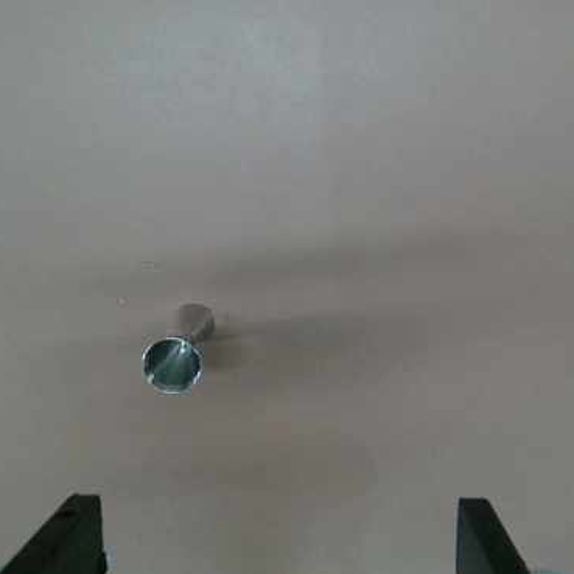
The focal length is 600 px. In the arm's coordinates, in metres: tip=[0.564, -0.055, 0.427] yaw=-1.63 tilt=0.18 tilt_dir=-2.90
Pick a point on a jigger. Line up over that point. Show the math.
Jigger: at (171, 361)
Spot straight below the gripper: (285, 227)
Error right in the picture ≈ -0.099 m
Error up in the picture ≈ -0.094 m
Picture right, in the arm's axes = (cos(yaw), sin(yaw)) = (cos(-1.63), sin(-1.63)) = (-0.059, -0.998)
Picture up, in the arm's axes = (-sin(yaw), cos(yaw)) = (0.998, -0.059)
Move = error right · picture right + error up · picture up = -0.099 · (-0.059, -0.998) + (-0.094) · (0.998, -0.059) = (-0.088, 0.104) m
Target = tip + move = (0.564, -0.055) + (-0.088, 0.104) = (0.476, 0.049) m
Distance to move = √((-0.088)² + 0.104²) = 0.136 m
Lined up already (within 0.02 m)? 0.136 ≥ 0.02, so no
